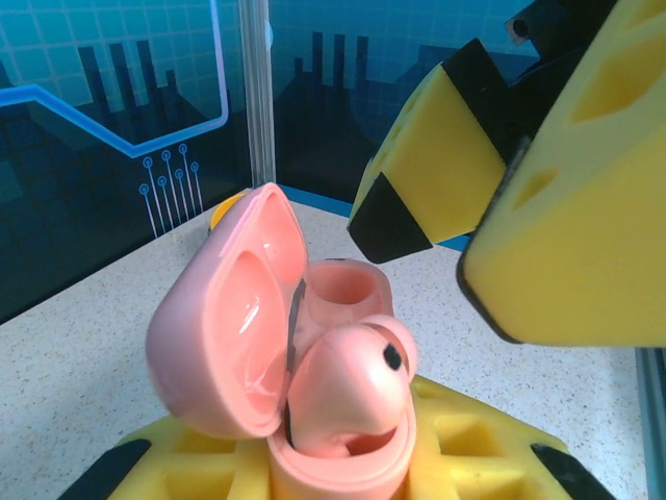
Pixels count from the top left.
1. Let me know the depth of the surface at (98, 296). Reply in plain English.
The camera is 0.556 m from the surface at (98, 296).
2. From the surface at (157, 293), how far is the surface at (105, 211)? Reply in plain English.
Around 0.152 m, point to point.
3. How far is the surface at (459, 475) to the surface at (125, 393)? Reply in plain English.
It comes to 0.455 m.
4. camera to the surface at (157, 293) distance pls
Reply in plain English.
The camera is 0.565 m from the surface at (157, 293).
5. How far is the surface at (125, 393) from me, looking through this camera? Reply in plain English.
Estimated at 0.428 m.
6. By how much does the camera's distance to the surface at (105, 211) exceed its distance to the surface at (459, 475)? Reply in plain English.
Looks like 0.537 m.
